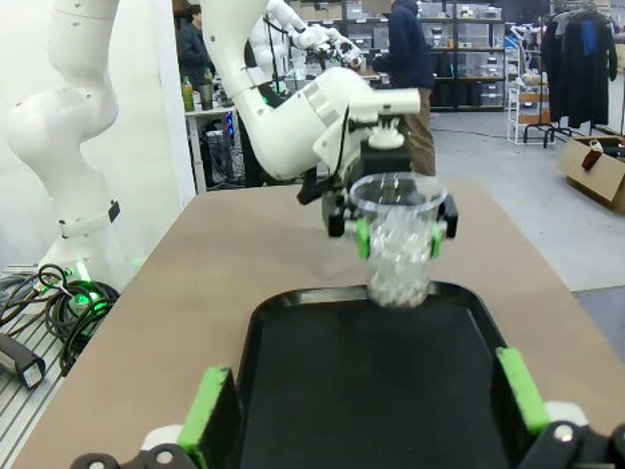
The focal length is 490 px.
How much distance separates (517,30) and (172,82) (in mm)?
5130

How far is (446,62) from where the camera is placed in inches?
219.12

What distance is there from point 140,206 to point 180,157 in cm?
26.9

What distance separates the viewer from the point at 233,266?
0.676 m

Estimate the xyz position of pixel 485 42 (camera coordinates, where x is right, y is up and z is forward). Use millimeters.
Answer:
(2146, 2372, 5457)

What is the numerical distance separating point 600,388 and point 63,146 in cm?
79.5

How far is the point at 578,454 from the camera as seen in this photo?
0.318 ft

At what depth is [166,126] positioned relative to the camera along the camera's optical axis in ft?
6.026

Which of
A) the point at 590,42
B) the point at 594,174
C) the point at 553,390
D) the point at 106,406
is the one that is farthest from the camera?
the point at 590,42

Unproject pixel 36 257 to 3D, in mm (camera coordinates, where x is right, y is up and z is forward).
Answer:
(-1330, -119, 2096)

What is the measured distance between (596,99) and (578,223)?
5.137 feet

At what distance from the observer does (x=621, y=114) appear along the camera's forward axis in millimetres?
3937

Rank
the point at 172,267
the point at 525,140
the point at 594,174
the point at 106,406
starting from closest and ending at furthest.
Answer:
the point at 106,406
the point at 172,267
the point at 594,174
the point at 525,140

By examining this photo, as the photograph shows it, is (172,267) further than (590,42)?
No

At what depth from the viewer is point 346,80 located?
2.011 feet

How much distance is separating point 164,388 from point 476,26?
6030 millimetres

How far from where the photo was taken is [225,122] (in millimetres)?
3731

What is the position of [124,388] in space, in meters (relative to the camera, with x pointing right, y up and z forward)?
(-0.188, -0.155, 0.448)

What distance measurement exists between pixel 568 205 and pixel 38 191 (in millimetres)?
3186

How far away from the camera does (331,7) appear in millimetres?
5471

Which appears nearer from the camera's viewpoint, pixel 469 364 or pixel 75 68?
pixel 469 364

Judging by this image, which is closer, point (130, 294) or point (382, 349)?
point (382, 349)

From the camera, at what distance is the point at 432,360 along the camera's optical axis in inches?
17.54
